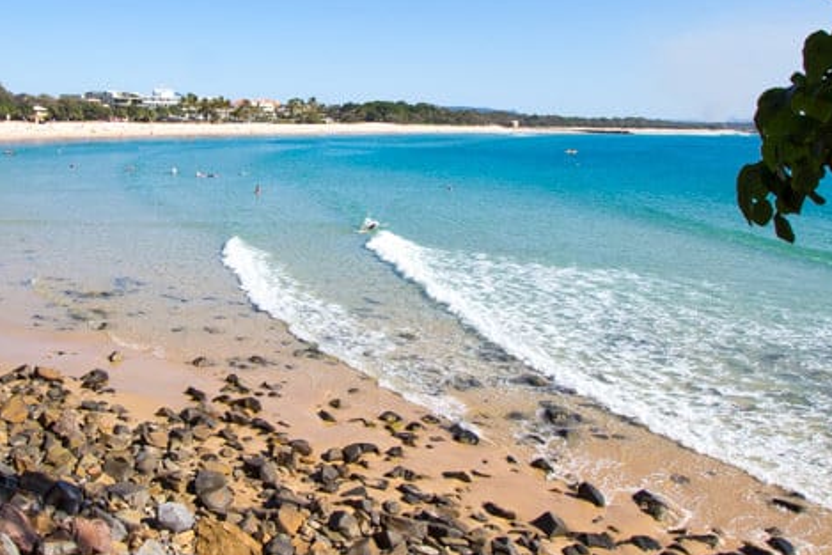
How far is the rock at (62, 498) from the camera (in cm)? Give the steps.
Edges: (45, 491), (80, 510)
Physical size ~ 30.3 cm
Size in the image = sqrt((80 - 45)**2 + (510 - 491)**2) = 40 px
Focal length ~ 720 px
Depth = focal length * physical size / size in the image = 720 * 30.3 / 40 = 545.4 cm
